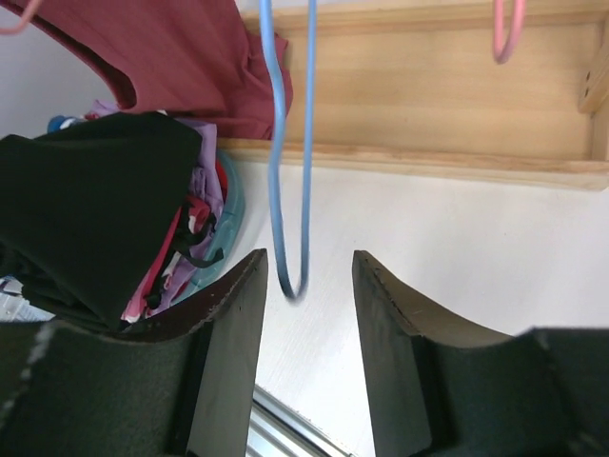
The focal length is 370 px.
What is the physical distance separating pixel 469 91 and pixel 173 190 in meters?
0.394

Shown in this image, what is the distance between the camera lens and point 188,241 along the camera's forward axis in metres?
0.452

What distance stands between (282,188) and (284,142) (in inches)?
2.68

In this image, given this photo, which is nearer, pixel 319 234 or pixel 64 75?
pixel 319 234

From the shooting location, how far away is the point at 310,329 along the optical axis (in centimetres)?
49.8

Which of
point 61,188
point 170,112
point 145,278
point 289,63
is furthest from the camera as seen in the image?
point 289,63

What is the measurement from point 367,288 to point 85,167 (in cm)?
34.6

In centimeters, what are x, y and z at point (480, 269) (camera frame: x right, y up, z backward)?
(20.4, -4.7, -44.1)

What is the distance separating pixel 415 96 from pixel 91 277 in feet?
1.465

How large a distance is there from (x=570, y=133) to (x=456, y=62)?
170 mm

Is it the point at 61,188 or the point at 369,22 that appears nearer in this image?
the point at 61,188

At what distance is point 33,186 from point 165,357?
0.349 meters

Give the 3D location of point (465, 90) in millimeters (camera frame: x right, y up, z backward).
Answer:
(206, 183, -484)

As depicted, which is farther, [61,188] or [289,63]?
[289,63]

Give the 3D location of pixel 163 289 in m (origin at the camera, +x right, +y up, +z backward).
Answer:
(-0.169, -0.069, -0.430)

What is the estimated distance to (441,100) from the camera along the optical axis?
493mm

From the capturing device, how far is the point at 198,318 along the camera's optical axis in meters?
0.084

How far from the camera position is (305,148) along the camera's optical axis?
50.3cm

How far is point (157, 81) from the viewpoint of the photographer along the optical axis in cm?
40.3

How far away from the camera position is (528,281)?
0.421 metres

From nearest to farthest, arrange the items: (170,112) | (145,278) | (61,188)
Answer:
1. (61,188)
2. (145,278)
3. (170,112)

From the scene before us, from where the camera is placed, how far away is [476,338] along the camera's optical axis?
7.2cm

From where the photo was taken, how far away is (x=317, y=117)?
1.814ft
